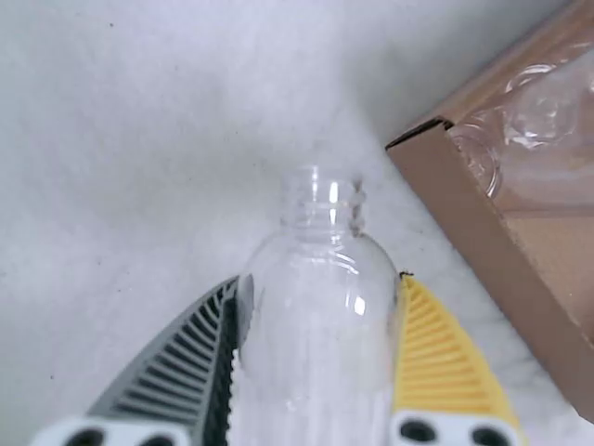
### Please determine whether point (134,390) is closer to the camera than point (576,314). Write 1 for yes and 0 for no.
1

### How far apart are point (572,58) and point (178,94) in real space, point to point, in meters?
~0.164 meters.

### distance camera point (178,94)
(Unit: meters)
~0.167 meters.

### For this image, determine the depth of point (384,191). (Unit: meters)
~0.176 meters.

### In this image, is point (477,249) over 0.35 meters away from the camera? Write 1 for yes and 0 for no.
0

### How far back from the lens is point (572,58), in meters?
~0.176 meters.

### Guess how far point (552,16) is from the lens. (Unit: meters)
~0.188 meters.

